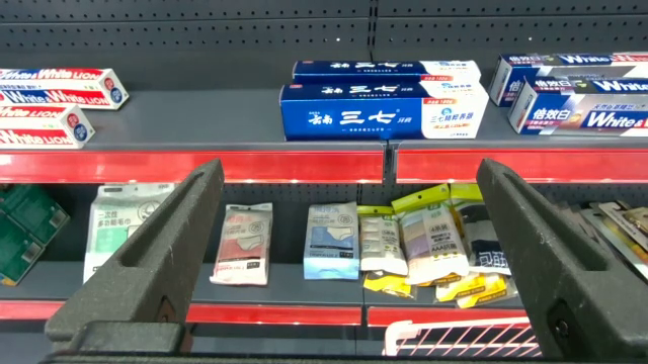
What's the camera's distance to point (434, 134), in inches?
15.2

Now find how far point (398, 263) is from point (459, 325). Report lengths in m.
0.162

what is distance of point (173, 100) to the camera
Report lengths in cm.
48.8

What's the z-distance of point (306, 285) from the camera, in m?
0.729

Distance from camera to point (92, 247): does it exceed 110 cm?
no

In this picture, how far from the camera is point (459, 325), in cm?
65.0

